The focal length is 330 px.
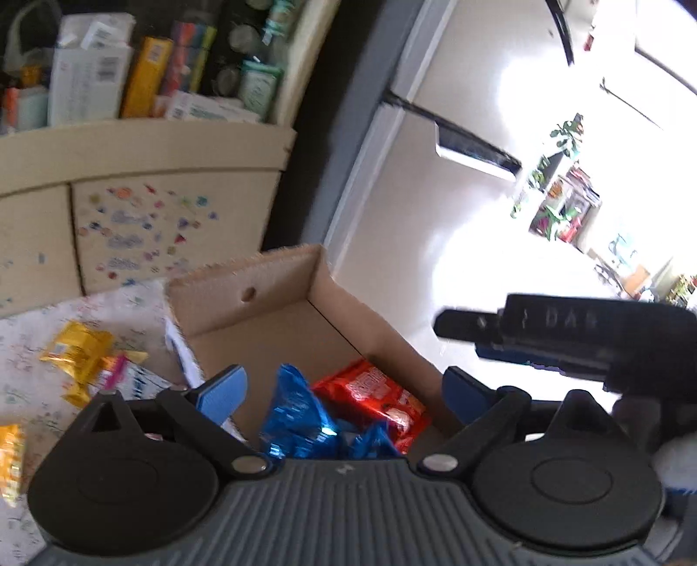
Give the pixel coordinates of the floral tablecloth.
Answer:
(26, 327)

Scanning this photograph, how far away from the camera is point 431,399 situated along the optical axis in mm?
320

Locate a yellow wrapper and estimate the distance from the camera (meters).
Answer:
(76,353), 0.224 meters

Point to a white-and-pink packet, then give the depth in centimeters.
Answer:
[131,379], 22.6 centimeters

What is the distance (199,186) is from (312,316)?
0.688 feet

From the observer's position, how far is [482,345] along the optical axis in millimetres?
140

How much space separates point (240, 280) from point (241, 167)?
14.7 cm

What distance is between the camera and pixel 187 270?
404 mm

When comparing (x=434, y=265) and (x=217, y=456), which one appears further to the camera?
(x=434, y=265)

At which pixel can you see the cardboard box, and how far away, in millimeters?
(244, 296), 335 millimeters

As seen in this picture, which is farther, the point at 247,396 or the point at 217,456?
the point at 247,396

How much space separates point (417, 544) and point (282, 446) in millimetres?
174

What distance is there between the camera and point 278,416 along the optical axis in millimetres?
216

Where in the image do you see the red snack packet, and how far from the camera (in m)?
[375, 401], 0.278 m

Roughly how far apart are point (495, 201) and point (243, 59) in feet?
2.09

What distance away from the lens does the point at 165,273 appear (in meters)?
0.38

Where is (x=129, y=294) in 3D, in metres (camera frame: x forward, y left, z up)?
(0.336, 0.265, -0.004)

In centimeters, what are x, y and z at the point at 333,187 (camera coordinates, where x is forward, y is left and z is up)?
(45.9, 1.6, 15.2)

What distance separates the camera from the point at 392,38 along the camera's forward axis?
0.32 metres

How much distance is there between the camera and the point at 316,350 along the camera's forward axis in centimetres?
36.1

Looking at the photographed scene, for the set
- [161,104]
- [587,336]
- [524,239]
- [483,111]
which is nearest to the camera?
[587,336]

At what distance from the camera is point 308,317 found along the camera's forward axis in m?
0.40

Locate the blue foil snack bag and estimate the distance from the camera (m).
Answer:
[301, 414], 0.216 m
